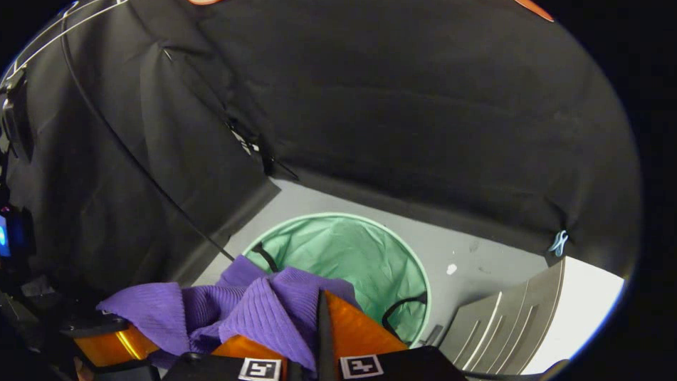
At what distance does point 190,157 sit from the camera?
748 millimetres

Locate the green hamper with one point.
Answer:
[369,260]

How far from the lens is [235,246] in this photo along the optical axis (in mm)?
823

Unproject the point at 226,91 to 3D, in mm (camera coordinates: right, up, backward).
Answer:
(-416, 450, -739)

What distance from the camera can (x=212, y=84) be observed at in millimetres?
720

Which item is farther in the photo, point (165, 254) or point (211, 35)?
point (165, 254)

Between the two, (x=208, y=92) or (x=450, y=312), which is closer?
(x=450, y=312)

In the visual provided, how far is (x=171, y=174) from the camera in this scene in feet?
2.31

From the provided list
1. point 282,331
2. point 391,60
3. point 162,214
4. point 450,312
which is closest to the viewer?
point 282,331

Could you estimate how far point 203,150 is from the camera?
78.0 centimetres

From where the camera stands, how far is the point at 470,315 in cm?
45.7

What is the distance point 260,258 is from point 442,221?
69.0 centimetres

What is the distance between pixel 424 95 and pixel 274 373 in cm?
64.2

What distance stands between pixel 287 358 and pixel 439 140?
670mm

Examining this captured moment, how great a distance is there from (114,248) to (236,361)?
1.01m

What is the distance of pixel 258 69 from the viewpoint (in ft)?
2.04

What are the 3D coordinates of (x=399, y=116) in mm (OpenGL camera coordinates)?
(177, 235, -602)

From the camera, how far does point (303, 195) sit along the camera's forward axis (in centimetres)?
96.6
